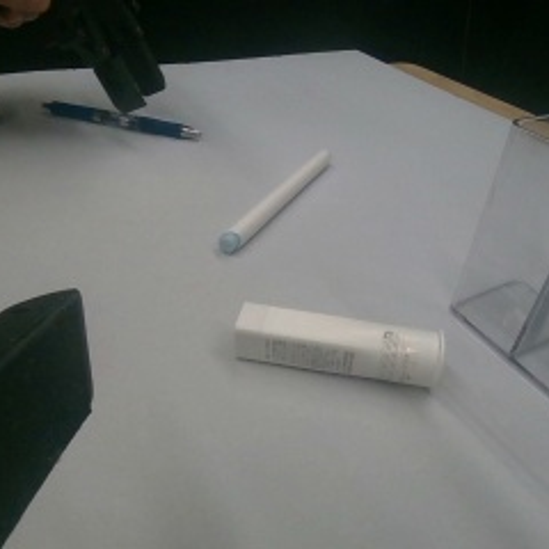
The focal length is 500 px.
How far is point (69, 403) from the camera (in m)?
0.081
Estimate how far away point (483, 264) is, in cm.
23.4
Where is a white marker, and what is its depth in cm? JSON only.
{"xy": [236, 236], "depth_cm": 28.6}
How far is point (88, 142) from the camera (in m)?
0.396
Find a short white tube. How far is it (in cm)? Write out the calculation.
Location: (339, 346)
Edges: (237, 329), (443, 361)
Span in pixels = √((443 - 237)² + (361 - 329)²) = 208 px
True span ≈ 8.6 cm
Depth = focal length × true span / span in pixels = 500 × 8.6 / 208 = 20.7 cm
